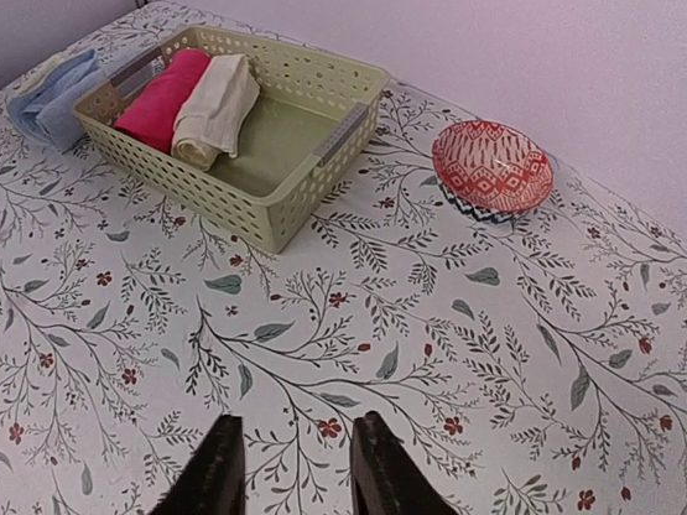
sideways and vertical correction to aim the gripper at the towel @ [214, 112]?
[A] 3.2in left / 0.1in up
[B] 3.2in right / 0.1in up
A
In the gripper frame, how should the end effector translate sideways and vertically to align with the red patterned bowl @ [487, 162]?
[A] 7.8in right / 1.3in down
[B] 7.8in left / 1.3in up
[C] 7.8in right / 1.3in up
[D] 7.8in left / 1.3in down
A
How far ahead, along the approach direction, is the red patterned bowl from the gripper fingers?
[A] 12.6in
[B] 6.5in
A
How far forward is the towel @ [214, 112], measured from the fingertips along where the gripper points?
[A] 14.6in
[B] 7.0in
A
